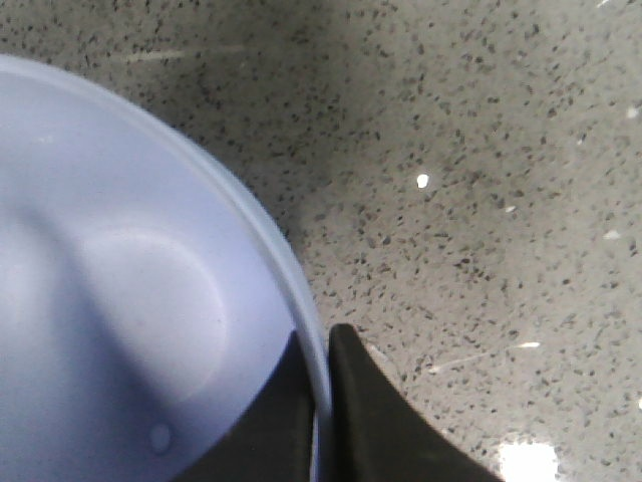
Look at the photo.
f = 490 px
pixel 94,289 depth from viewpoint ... 14 cm
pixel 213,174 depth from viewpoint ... 12 cm
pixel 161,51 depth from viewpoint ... 19 cm
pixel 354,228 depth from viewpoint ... 18 cm
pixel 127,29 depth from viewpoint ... 19 cm
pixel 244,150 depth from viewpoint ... 19 cm
